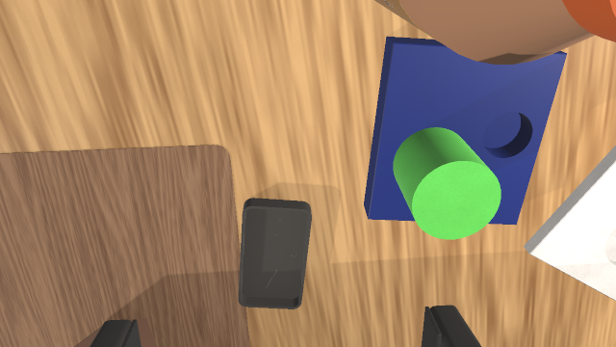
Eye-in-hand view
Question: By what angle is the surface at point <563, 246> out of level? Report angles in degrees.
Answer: Around 0 deg

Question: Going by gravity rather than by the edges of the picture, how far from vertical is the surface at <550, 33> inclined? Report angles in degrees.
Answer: Around 23 deg

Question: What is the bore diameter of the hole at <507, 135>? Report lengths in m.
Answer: Around 0.026 m

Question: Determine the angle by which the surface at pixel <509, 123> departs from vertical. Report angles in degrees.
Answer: Around 90 deg

